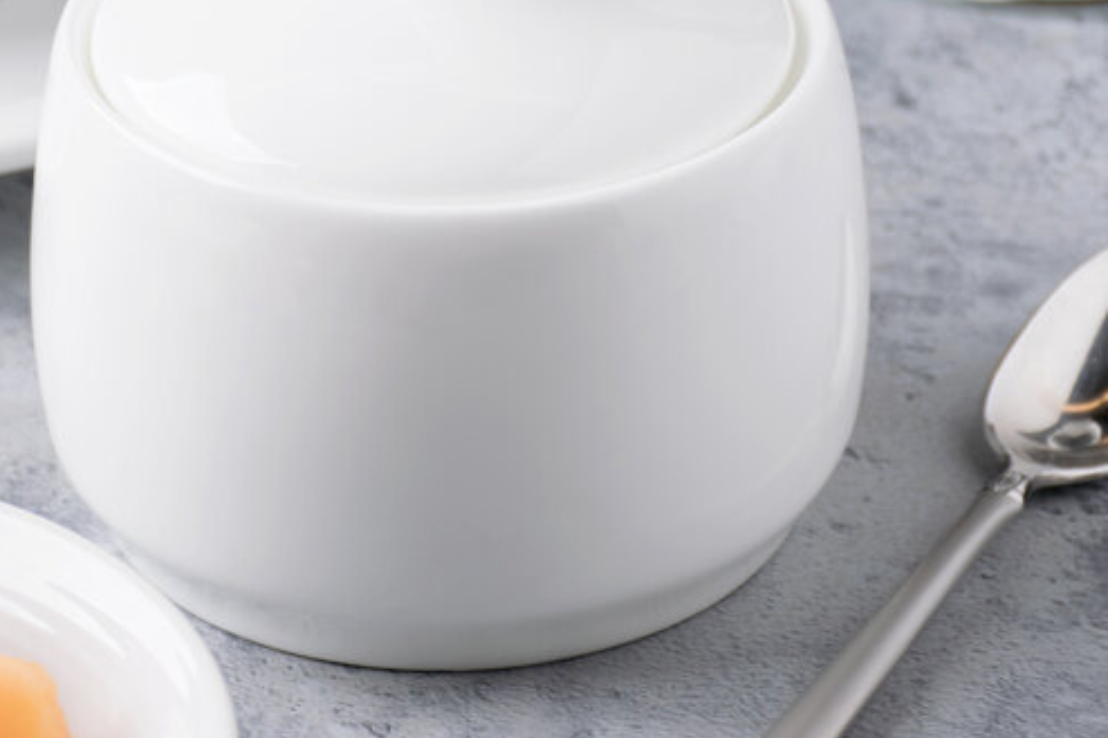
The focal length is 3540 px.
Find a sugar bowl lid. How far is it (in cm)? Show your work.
Position in the image: (438, 23)
Endpoints: (95, 23), (788, 23)
Size in pixels = 788 - 95 = 693 px
True size: about 7.7 cm
Depth = focal length * true size / size in pixels = 3540 * 7.7 / 693 = 39.3 cm
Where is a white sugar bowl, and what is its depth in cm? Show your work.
Position in the image: (451, 254)
Endpoints: (34, 241), (862, 261)
Size in pixels = sqrt((862 - 34)^2 + (261 - 241)^2) = 828 px
True size: about 9.1 cm
Depth = focal length * true size / size in pixels = 3540 * 9.1 / 828 = 38.9 cm
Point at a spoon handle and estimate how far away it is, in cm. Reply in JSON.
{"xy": [851, 683], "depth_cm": 39.8}
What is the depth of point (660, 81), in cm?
38.7
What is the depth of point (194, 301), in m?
0.386
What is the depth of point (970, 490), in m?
0.443
